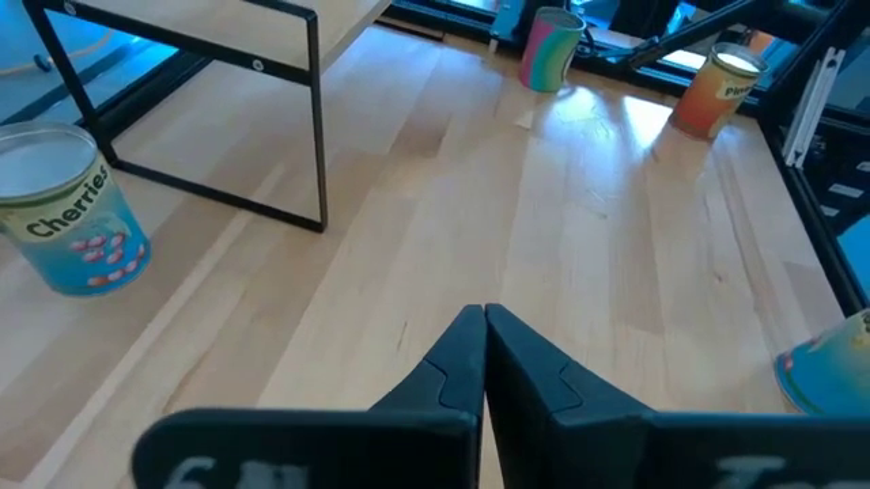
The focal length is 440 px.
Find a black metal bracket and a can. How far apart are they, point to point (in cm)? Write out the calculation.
Black metal bracket: pixel (210, 49), depth ~ 27.6 cm
Can: pixel (729, 74), depth ~ 53.2 cm
Difference in the image plane ~ 50.8 cm
Depth difference = 53.2 - 27.6 = 25.6 cm
Total distance = sqrt(difference in the image plane**2 + depth difference**2) = sqrt(50.8**2 + 25.6**2) = 56.9 cm
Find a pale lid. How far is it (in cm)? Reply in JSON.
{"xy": [46, 150], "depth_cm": 26.5}
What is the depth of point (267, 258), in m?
0.353
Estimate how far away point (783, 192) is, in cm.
53.4
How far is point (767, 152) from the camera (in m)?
0.588
